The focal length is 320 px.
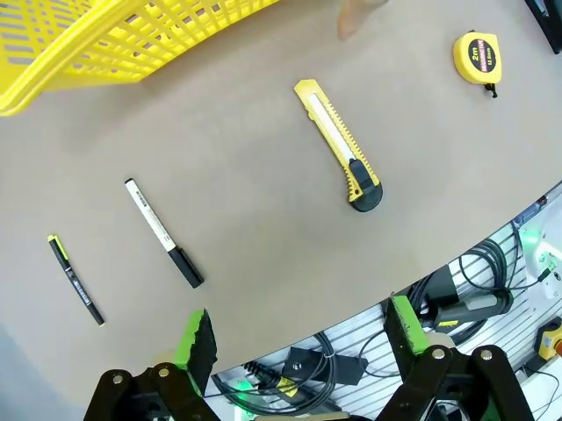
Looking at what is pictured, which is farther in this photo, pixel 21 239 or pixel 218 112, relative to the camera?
pixel 21 239

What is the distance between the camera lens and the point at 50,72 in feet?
0.41

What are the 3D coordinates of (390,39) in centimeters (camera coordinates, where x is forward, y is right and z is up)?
(28.4, 11.4, 18.1)

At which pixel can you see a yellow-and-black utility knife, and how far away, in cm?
(338, 145), 30.6 cm

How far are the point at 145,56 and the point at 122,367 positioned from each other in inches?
15.53

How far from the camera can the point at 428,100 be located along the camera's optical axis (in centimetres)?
29.9

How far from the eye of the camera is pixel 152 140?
0.31 meters

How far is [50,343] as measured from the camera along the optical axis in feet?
1.21

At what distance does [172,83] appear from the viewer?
0.29 meters

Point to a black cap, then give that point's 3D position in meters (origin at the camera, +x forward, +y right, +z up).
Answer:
(185, 267), at (0.328, -0.101, -0.058)

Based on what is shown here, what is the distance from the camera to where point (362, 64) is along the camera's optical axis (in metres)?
0.29

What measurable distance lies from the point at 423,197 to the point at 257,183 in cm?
18.0

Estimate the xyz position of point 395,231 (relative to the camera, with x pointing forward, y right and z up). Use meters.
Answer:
(0.332, 0.126, -0.020)

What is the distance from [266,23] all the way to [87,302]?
39.0cm

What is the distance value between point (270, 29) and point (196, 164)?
157 mm

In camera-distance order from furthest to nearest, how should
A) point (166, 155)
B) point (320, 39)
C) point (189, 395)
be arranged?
point (166, 155)
point (320, 39)
point (189, 395)

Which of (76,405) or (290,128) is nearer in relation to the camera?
(290,128)

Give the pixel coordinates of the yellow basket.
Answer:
(106, 45)

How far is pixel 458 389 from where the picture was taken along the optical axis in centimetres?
8.1

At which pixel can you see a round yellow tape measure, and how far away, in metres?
(476, 59), 0.267 metres

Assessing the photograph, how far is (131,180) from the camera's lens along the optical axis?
1.030 feet
